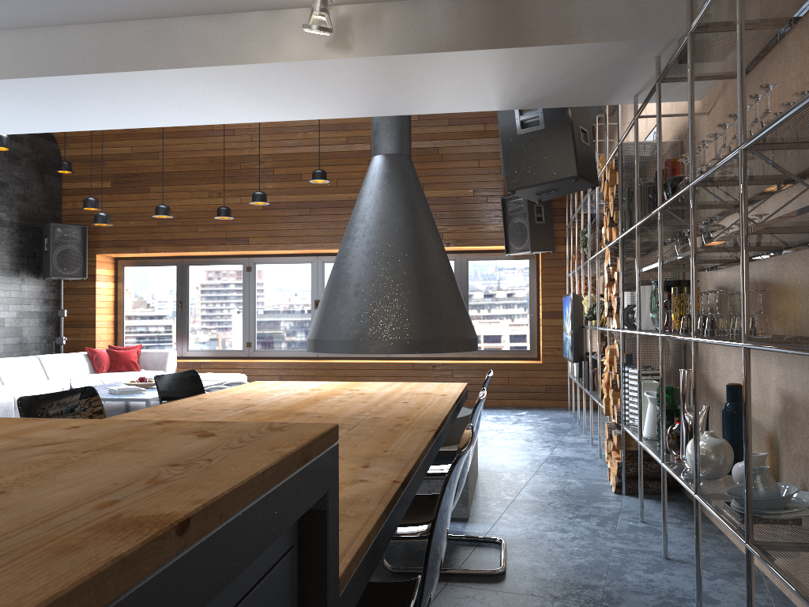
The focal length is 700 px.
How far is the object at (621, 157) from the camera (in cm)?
433.1
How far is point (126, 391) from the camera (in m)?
6.161
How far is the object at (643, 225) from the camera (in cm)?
431.5
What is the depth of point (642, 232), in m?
4.569
